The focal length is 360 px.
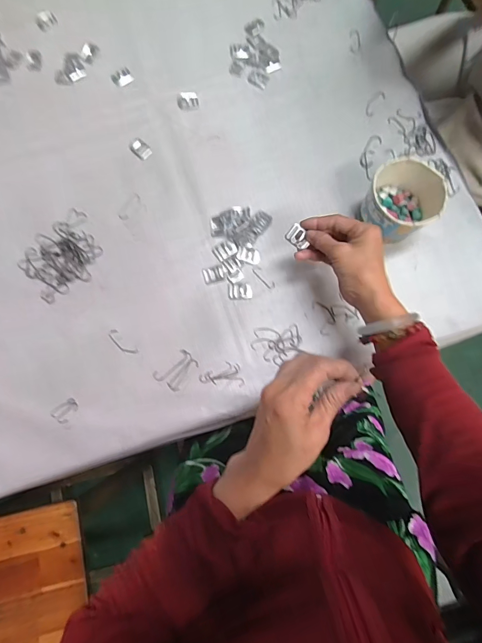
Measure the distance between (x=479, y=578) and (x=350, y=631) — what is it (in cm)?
12.9

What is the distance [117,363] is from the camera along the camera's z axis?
1.544 feet

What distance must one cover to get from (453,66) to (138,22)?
0.558 meters

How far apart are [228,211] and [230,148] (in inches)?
4.22

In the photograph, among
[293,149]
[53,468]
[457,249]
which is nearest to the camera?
[53,468]

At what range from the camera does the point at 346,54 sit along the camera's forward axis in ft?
1.887

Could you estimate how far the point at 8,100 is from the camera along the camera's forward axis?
1.848ft

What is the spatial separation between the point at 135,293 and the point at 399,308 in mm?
333

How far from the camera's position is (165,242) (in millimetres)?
510

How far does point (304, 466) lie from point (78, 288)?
38.0 centimetres

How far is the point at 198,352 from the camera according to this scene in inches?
18.67

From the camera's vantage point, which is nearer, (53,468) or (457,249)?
(53,468)

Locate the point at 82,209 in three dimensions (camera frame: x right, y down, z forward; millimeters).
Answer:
(-229, -161, 516)

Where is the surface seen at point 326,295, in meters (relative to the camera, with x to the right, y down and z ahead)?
(0.117, -0.036, 0.492)

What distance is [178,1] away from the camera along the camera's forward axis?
606 millimetres

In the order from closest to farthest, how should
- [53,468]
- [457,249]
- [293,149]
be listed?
[53,468] < [457,249] < [293,149]

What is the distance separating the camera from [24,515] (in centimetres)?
58.3

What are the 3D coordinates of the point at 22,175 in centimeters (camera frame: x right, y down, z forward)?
(-31.8, -21.2, 52.2)

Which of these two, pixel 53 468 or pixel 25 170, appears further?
pixel 25 170

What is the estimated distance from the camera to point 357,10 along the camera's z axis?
587 millimetres

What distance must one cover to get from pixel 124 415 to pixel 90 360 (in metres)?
0.085

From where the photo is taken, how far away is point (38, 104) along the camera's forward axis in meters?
0.558

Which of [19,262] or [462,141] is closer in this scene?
[19,262]
